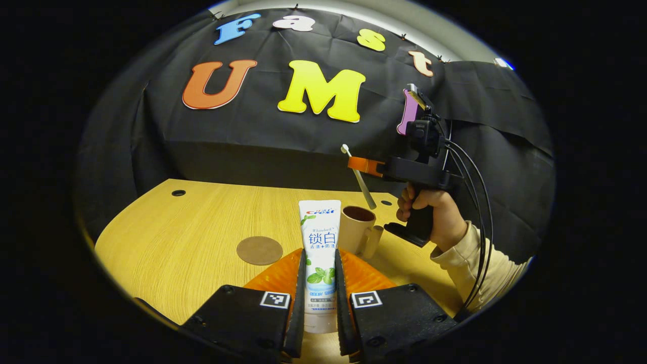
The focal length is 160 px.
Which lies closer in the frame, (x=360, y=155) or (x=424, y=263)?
(x=424, y=263)

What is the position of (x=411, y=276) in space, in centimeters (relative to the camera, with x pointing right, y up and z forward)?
(19.5, -21.8, 24.9)

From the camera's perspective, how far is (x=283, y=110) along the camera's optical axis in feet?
1.763

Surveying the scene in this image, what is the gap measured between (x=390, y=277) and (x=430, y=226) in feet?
0.503

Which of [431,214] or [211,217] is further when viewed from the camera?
[211,217]

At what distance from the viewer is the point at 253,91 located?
47.6cm

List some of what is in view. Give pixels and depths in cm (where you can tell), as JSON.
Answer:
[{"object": "counter", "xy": [192, 227], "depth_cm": 27.0}, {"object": "coaster", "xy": [260, 250], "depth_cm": 27.2}, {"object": "cup", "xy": [357, 228], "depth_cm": 27.5}, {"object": "toothbrush", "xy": [358, 177]}, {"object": "toothpaste", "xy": [319, 247], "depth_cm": 12.8}]

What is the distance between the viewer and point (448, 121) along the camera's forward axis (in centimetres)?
70.2

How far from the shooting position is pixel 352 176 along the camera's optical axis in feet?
2.361

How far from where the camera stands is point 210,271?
182 millimetres

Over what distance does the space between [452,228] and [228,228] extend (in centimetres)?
42.0

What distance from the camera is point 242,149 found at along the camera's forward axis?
1.748 ft

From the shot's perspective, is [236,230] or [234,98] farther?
[234,98]

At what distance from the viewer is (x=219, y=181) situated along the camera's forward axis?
543 millimetres

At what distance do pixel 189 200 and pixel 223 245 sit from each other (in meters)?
0.248

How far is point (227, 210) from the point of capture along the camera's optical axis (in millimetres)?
385

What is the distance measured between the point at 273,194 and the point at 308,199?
5.05 inches

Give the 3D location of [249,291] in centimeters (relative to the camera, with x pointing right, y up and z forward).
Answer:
(-3.7, -6.3, 6.2)
